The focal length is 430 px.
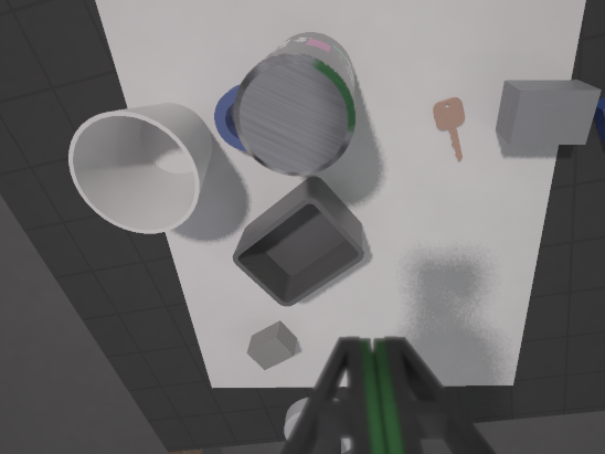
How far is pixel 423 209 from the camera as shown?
38.1 cm

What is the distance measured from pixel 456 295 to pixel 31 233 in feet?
1.391

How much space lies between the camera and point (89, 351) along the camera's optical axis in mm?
1693

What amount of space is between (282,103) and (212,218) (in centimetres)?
20.3

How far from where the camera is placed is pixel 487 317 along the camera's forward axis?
43.2 centimetres

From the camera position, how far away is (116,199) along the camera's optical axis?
1.099 ft

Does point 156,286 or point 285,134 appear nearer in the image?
point 285,134

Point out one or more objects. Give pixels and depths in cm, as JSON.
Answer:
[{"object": "block", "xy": [547, 112], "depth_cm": 29.5}, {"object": "can", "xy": [298, 106], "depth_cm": 22.6}, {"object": "tray", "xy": [300, 243], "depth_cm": 40.7}, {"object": "cup", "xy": [141, 165], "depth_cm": 36.9}, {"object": "key", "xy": [450, 120], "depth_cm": 33.7}]

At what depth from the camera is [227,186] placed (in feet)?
1.276

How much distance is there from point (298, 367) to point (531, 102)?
356 mm

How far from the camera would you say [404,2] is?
30.4cm

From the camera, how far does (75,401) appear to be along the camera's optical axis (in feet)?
6.073

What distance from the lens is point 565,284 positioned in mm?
404

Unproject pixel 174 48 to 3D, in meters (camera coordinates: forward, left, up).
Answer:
(0.336, 0.097, 0.137)

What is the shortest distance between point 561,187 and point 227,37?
0.298 metres

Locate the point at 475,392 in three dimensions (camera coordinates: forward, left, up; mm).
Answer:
(486, -198, -190)
